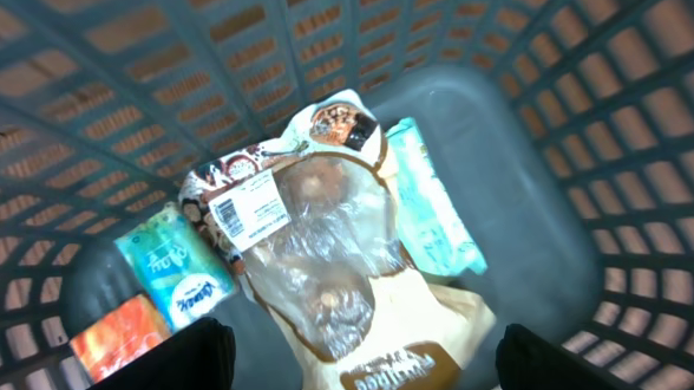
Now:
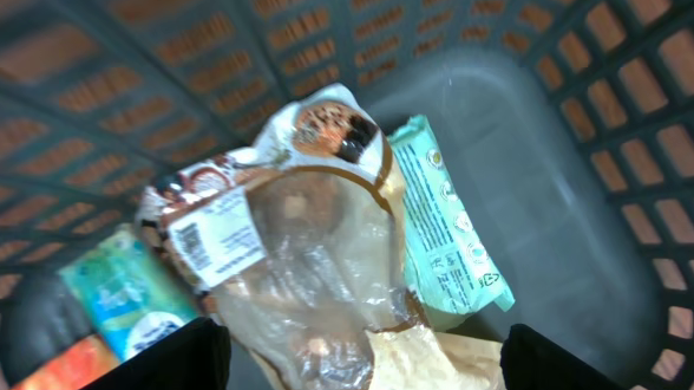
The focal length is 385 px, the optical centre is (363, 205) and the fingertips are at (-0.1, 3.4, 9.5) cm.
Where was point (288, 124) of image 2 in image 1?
[307, 121]
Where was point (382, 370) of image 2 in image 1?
[382, 310]
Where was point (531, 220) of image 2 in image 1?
[499, 203]
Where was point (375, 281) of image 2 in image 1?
[376, 236]
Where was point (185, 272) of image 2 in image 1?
[220, 240]
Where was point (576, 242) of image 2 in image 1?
[535, 221]
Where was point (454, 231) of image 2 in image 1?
[437, 207]
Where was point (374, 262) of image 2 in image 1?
[375, 224]
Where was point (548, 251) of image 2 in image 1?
[514, 228]
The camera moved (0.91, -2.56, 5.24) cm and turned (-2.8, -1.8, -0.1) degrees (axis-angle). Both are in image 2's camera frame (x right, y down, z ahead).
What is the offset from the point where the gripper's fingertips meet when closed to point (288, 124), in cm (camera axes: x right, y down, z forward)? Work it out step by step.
Match in image 1: (307, 121)
Lens distortion: small
Without the rotation = (307, 121) rotated by (2.8, 1.8, 0.1) degrees = (319, 101)
Parallax in x = 319 - 288 = 31 px
Pixels from centre = 319 - 363 = -44 px
Depth = (focal length · move right - pixels from centre · move ahead) / parallax = (385 · 0.91 - (-44) · 5.24) / 31 = (350.35 - (-230.56)) / 31 = 580.91 / 31 = 18.7 cm
Right of the camera = (x - centre x) · depth / focal length = (288 - 363) · 18.7 / 385 = -3.6 cm
Down from the camera = (y - centre y) · depth / focal length = (124 - 205) · 18.7 / 385 = -3.9 cm
From the fingertips = (right, down, depth) - fingertips = (-3.6, -3.9, 18.7) - (-0.1, 3.4, 9.5) = (-3.5, -7.3, 9.2) cm
If I closed now, would that point be between the fingertips? no
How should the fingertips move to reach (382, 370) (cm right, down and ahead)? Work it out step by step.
Match in image 1: (382, 310)
Lens distortion: small
Without the rotation = (382, 310) rotated by (2.8, 1.8, 0.1) degrees = (394, 290)
Parallax in y = 290 - 370 = -80 px
Pixels from centre = 290 - 205 = 85 px
Depth = (focal length · move down - pixels from centre · move ahead) / parallax = (385 · (-2.56) - 85 · 5.24) / (-80) = (-985.6 - 445.4) / (-80) = -1431 / (-80) = 17.9 cm
Right of the camera = (x - centre x) · depth / focal length = (382 - 363) · 17.9 / 385 = 0.9 cm
Down from the camera = (y - centre y) · depth / focal length = (370 - 205) · 17.9 / 385 = 7.7 cm
From the fingertips = (right, down, depth) - fingertips = (0.9, 7.7, 17.9) - (-0.1, 3.4, 9.5) = (1.0, 4.3, 8.4) cm
If I closed now, would that point be between the fingertips? no
